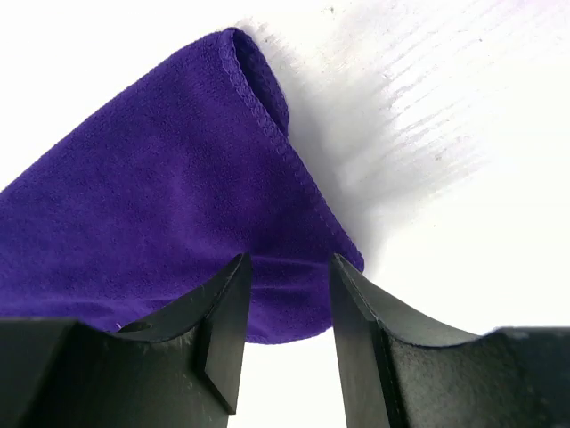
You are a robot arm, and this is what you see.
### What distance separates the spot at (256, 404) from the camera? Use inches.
10.5 inches

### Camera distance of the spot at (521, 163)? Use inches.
5.5 inches

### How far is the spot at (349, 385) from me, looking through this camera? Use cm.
10.2 centimeters

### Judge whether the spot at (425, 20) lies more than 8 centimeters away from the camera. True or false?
True

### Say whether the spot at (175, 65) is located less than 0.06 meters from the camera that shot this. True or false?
False

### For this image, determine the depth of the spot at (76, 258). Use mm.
185 millimeters

